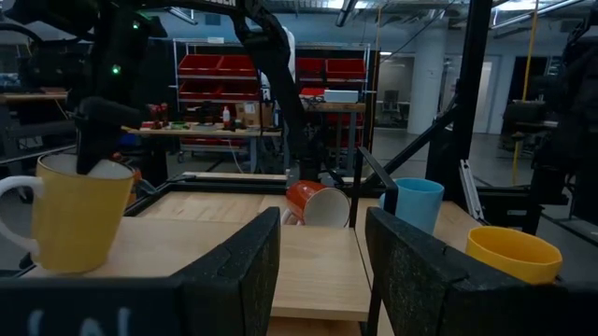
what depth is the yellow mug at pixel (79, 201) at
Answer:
31.6 cm
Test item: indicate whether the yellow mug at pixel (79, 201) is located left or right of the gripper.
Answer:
left
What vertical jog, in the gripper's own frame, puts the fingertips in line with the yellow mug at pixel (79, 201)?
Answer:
down 8.2 cm
